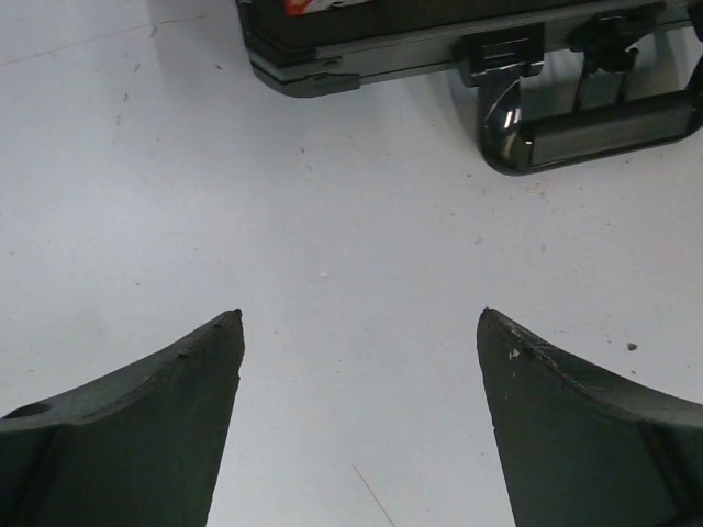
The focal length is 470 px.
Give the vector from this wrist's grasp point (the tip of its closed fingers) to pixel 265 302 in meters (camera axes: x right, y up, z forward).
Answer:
(-0.045, 0.000, 0.086)

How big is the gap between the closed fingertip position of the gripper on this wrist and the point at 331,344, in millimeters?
93

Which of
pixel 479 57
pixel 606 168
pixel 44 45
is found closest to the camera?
pixel 479 57

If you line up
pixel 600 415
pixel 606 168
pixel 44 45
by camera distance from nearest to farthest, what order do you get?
pixel 600 415, pixel 44 45, pixel 606 168

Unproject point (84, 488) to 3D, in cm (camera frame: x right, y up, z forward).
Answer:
(-3.8, -3.2, 6.7)

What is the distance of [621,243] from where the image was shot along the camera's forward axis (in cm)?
25.4

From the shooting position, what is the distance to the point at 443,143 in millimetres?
245

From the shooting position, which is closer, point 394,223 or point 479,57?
point 479,57

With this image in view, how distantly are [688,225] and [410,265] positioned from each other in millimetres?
161

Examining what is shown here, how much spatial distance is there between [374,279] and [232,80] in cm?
12.1

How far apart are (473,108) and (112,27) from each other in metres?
0.18

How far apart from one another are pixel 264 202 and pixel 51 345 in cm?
12.1

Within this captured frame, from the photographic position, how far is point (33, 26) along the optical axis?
0.23 metres

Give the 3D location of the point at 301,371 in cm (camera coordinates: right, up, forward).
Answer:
(-2.5, -5.4, 23.7)

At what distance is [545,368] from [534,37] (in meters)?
0.16

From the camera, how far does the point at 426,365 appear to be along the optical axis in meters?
0.24

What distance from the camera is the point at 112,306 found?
229mm

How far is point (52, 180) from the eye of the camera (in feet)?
0.74

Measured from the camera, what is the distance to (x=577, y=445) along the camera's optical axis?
7.9 centimetres

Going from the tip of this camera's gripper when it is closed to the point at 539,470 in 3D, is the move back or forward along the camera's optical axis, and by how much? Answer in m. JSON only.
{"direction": "back", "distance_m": 0.052}

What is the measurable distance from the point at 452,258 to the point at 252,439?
0.14 metres

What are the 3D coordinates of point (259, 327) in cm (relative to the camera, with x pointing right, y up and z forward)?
(-4.5, -3.2, 23.5)

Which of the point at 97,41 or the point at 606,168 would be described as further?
the point at 606,168

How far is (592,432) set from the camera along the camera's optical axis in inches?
2.91

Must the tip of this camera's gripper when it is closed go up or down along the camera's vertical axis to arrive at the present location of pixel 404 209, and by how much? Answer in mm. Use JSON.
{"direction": "up", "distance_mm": 47}

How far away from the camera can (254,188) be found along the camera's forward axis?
0.23m
